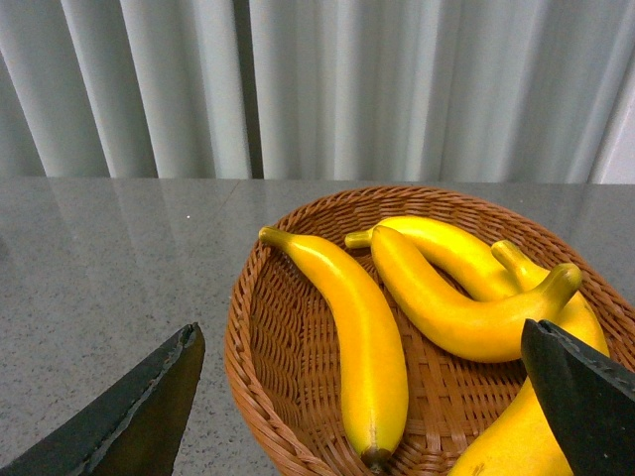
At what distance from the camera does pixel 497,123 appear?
587 millimeters
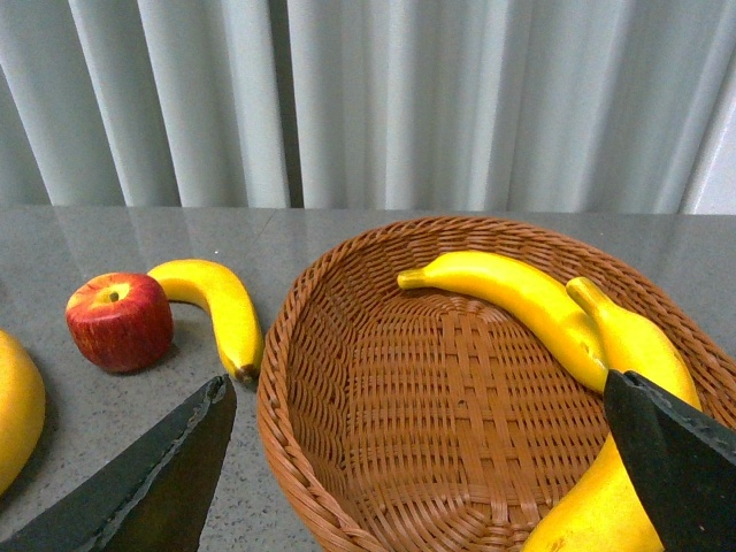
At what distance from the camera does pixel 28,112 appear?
571 millimeters
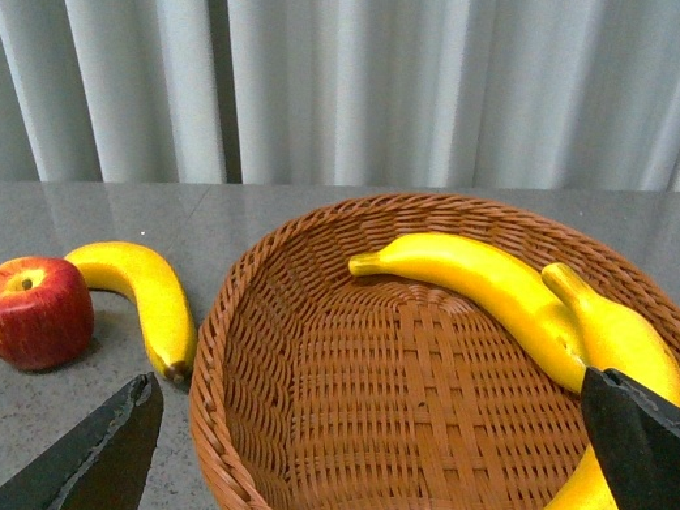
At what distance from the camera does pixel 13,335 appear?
300 millimeters
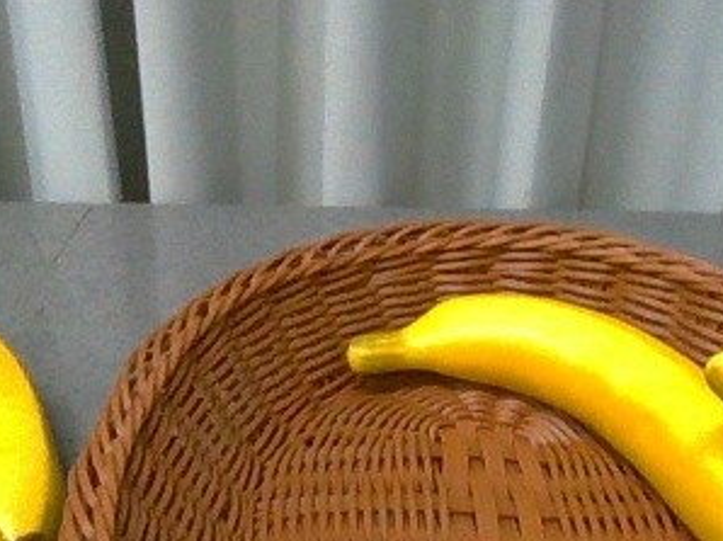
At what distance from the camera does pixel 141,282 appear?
522 millimeters
